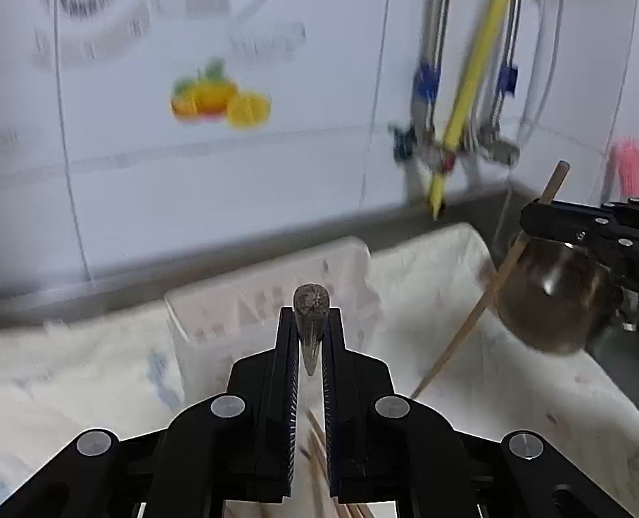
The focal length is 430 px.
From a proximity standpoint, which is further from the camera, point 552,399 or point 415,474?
point 552,399

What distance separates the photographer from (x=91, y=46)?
28.2cm

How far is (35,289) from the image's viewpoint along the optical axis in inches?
13.86

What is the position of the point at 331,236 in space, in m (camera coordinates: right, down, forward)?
(0.014, -0.026, 0.507)

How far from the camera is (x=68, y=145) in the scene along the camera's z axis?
31.5 centimetres

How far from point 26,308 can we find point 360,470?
0.386 meters

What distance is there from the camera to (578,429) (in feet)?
1.311

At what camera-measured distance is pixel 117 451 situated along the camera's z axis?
6.4 cm

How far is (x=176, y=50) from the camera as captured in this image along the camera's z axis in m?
0.323

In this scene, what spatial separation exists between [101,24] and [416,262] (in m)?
0.477

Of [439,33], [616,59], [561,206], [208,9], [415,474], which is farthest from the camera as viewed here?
[616,59]

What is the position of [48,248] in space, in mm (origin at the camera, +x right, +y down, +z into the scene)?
(-254, -4, 352)

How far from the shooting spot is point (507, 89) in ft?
1.653

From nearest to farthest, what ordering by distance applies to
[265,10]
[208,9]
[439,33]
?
[208,9] < [265,10] < [439,33]

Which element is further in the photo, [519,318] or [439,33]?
[519,318]

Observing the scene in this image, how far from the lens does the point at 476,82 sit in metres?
0.484

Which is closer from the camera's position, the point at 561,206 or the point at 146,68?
the point at 561,206

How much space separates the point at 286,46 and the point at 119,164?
19.2 centimetres

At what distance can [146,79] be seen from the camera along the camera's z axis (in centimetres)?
32.3

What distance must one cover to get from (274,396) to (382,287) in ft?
1.592

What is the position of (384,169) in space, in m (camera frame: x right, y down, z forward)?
(0.082, -0.111, 0.529)

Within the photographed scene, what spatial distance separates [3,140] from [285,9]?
0.916ft

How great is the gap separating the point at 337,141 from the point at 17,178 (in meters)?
0.332
